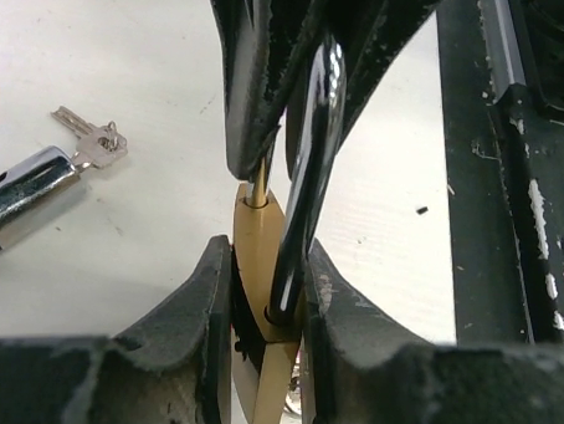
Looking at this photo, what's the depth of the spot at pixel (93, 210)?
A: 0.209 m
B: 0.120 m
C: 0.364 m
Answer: A
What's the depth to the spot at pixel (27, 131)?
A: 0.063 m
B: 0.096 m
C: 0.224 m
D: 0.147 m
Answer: C
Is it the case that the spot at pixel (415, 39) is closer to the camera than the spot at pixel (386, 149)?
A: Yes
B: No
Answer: B
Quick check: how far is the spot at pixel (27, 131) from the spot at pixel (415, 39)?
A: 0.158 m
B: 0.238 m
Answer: B
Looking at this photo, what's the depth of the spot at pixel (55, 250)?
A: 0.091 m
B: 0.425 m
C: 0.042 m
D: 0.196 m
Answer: D
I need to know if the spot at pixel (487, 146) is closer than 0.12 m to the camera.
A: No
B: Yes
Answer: A
